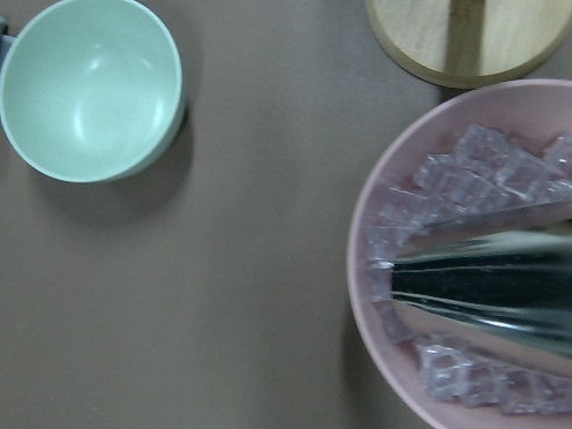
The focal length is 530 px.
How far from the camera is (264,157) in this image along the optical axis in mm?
400

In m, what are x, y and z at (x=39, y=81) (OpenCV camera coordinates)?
(-0.183, -0.099, 0.399)

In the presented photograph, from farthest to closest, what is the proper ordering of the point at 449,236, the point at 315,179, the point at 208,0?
the point at 208,0 > the point at 315,179 > the point at 449,236

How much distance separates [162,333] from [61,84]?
8.04 inches

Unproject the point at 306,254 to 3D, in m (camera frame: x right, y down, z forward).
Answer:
(0.015, 0.029, 0.385)

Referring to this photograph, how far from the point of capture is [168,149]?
1.356 ft

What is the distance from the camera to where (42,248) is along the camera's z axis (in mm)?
418

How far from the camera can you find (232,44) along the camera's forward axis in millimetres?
418

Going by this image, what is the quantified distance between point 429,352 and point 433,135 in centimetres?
12.4

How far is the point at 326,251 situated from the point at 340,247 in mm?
10

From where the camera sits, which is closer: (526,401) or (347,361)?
(526,401)

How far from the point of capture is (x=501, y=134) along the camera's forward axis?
0.318 meters

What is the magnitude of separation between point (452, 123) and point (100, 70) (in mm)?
272

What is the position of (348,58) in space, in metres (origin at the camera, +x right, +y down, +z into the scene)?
(0.047, -0.117, 0.401)

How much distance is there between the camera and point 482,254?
0.904 ft

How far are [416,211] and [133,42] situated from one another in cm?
24.9

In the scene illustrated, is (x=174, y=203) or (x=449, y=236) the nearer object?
(x=449, y=236)

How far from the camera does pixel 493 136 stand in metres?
0.317

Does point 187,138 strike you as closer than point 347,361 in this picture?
No

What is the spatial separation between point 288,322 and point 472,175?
16.1 cm

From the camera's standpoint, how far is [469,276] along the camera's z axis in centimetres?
27.4

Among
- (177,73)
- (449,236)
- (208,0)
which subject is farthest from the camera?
(208,0)

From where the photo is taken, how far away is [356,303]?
0.280 meters
